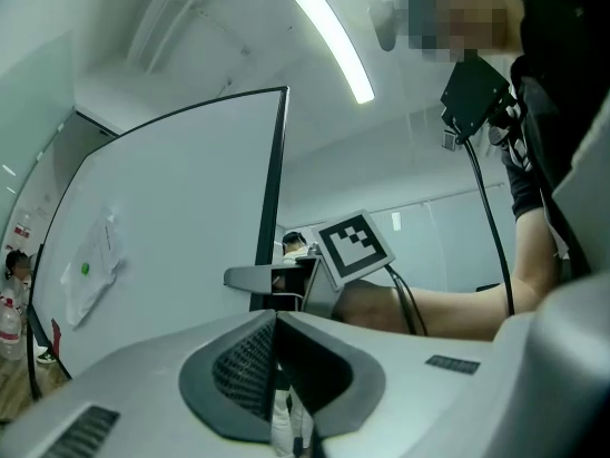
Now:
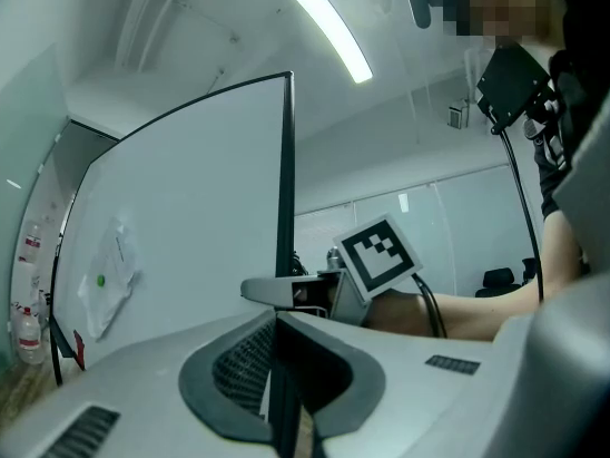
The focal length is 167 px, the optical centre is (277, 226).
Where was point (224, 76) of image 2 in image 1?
[231, 87]
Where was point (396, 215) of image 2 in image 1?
[390, 232]
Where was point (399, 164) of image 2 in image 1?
[394, 183]
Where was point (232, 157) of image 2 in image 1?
[255, 157]
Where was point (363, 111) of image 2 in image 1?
[362, 131]
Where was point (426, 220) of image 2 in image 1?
[420, 238]
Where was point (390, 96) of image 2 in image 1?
[389, 117]
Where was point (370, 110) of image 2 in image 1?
[369, 130]
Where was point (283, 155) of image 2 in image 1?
moved
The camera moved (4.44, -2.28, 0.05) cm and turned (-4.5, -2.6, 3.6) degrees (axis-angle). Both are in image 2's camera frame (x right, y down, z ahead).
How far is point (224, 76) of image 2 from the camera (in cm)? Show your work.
In image 1: (231, 87)
Lens distortion: too large to triangulate
Estimated depth ≈ 169.5 cm
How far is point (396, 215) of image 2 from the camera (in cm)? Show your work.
In image 1: (390, 232)
Lens distortion: too large to triangulate
Estimated depth ≈ 183.6 cm
